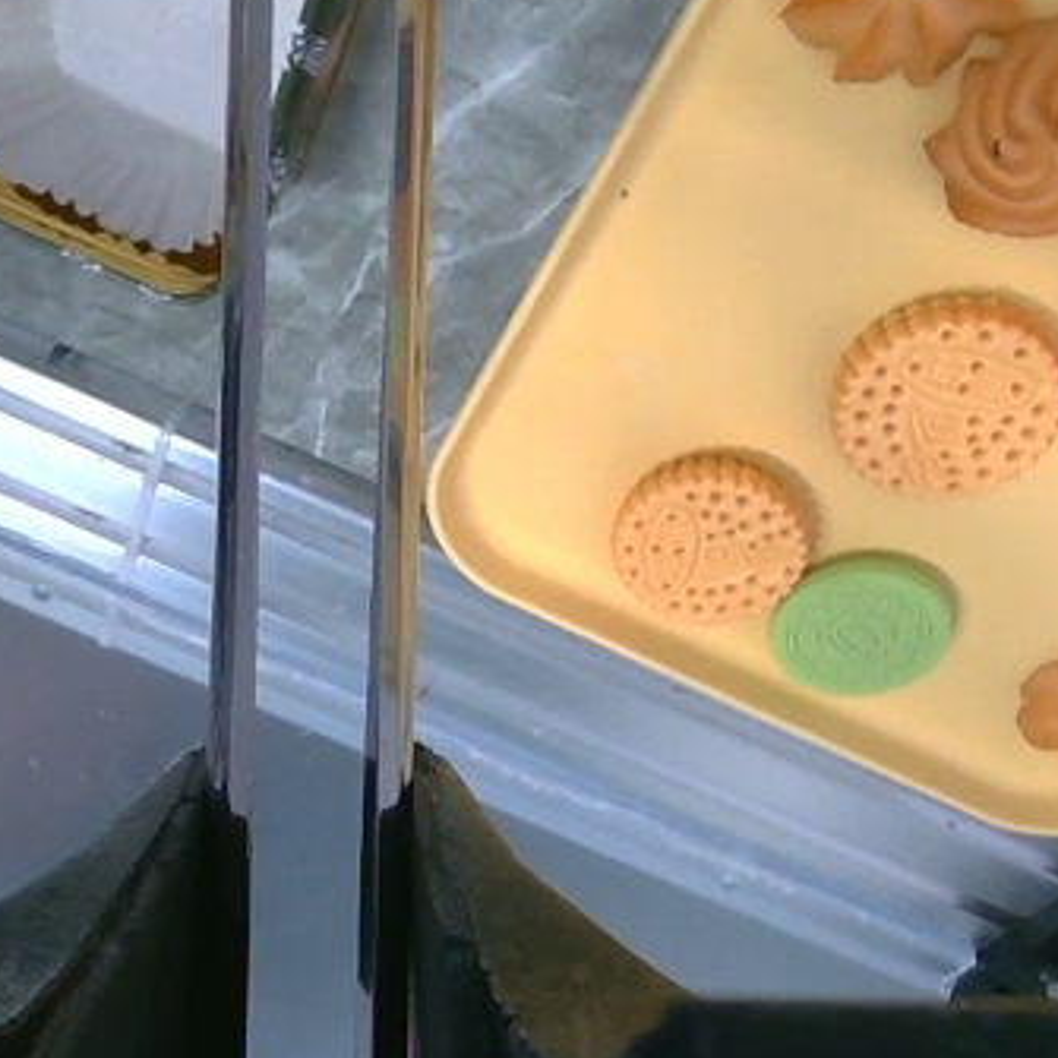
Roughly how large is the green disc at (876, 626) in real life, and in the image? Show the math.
Physical span: about 4.4 cm
Edges: (772, 626), (952, 626)
Apparent span = 952 - 772 = 180 px
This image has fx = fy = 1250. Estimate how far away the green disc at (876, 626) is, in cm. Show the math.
Distance = focal length * physical span / apparent span = 1250 * 4.4 / 180 = 30.6 cm
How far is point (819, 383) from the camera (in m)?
0.28
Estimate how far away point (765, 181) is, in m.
0.26
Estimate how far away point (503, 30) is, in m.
0.25
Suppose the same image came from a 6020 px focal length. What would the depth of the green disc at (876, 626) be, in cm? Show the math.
Distance = focal length * physical span / apparent span = 6020 * 4.4 / 180 = 147.2 cm
